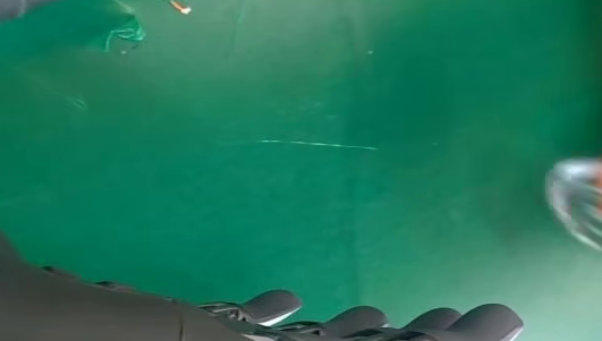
The z-distance from the camera to the surface at x=395, y=305 is 0.258 meters.
Judging by eye, the surface at x=312, y=220 is 0.233 meters from the camera.
The surface at x=271, y=252 is at a depth of 0.232 meters.
Going straight from the surface at x=271, y=252 to the surface at x=278, y=282 covers 0.016 meters.
The direct distance between the surface at x=312, y=220 and the surface at x=395, y=305 works out to 0.069 meters.
